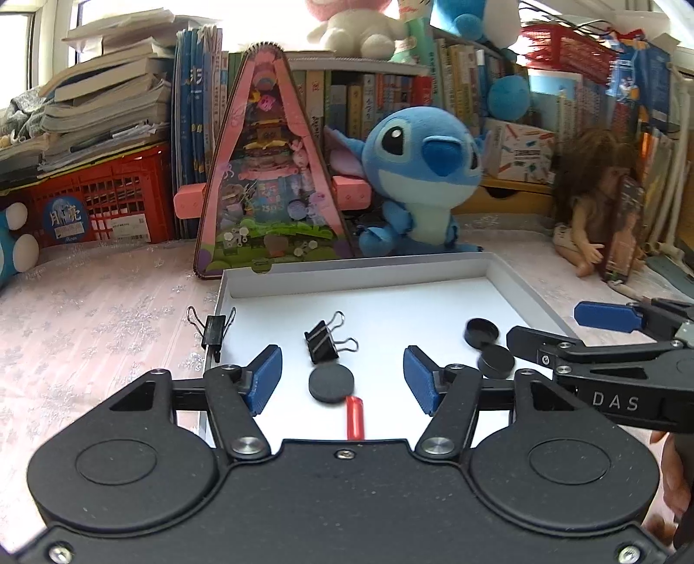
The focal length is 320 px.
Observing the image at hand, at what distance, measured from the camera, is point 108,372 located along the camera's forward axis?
21.0 cm

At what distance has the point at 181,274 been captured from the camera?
340 mm

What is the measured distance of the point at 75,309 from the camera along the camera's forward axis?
26.6cm

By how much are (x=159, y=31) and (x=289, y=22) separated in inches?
9.96

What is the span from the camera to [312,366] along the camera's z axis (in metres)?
0.244

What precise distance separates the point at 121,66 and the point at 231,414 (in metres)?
0.418

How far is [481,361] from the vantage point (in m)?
0.243

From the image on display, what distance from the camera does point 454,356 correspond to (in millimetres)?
259

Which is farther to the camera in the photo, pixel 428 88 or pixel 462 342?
pixel 428 88

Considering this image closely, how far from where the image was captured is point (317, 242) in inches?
14.07

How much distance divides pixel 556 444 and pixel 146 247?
0.459 metres

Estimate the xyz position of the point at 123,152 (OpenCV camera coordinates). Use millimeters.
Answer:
(-275, -150, 312)

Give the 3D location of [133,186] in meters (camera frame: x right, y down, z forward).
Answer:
(-0.282, -0.116, 0.353)

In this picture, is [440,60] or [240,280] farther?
[440,60]

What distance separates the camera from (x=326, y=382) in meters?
0.223

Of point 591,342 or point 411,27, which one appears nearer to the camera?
point 591,342

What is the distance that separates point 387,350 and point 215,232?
0.215m
